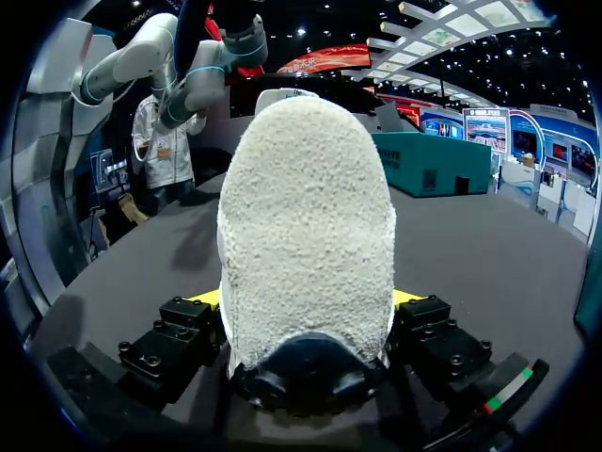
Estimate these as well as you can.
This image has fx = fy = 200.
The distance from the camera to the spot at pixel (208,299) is 87 mm.
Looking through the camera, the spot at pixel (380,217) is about 61 mm away.
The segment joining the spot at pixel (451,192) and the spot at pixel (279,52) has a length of 5173 mm.
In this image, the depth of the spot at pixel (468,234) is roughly 219 mm.
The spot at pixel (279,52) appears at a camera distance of 3605 mm.
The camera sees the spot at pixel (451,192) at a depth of 384 mm.
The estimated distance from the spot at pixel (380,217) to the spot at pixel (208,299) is 88 mm.
